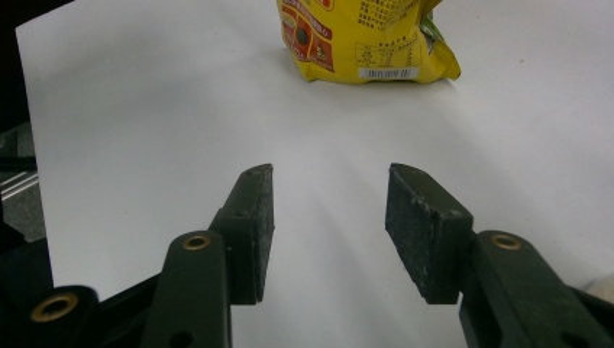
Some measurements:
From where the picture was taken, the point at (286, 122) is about 20.2 centimeters away.
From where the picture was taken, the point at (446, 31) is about 22.0 centimeters away.
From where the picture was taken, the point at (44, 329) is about 5.1 centimeters away.
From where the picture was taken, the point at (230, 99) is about 21.9 centimeters away.
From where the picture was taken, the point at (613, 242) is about 13.8 centimeters away.
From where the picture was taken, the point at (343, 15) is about 15.2 centimeters away.
